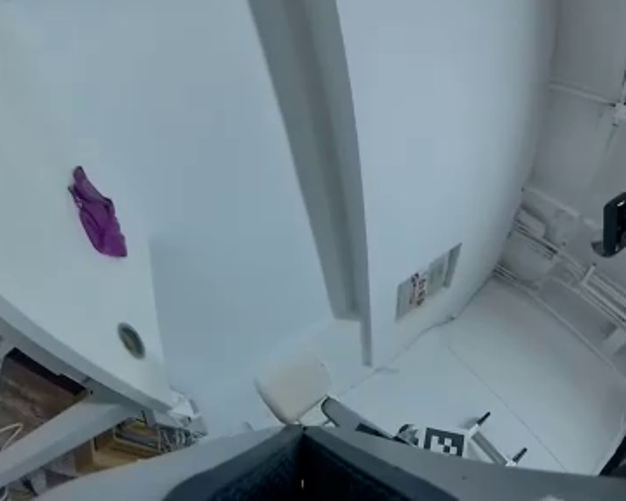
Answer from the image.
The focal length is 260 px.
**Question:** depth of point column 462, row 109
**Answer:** 1004 millimetres.

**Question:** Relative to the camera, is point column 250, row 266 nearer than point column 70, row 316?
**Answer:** No.

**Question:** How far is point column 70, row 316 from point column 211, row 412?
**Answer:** 1380 millimetres.

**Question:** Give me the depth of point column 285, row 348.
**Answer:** 1377 millimetres.

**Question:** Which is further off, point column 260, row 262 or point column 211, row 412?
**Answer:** Point column 211, row 412.

